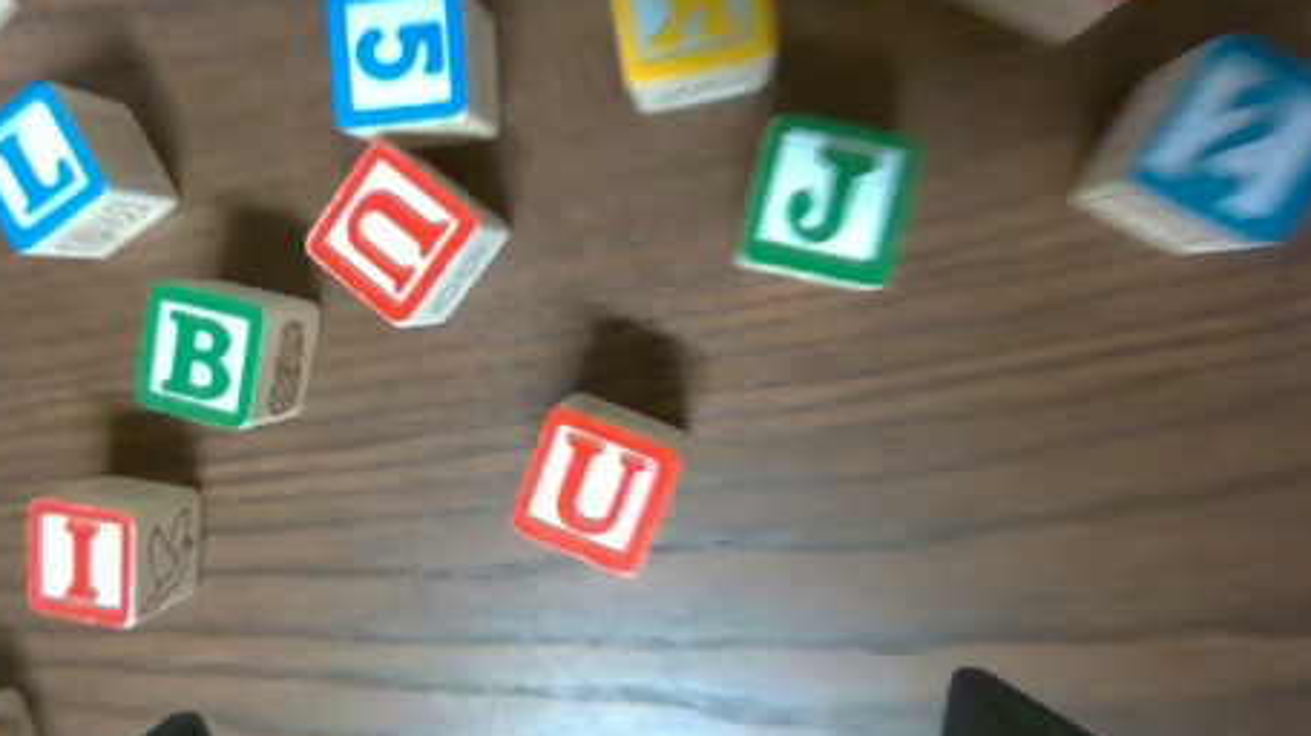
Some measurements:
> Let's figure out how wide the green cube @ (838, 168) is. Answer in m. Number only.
0.030
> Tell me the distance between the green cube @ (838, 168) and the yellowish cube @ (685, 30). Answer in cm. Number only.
4.1
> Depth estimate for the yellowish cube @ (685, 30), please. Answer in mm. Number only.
186
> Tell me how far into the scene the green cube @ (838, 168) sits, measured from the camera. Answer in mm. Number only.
184
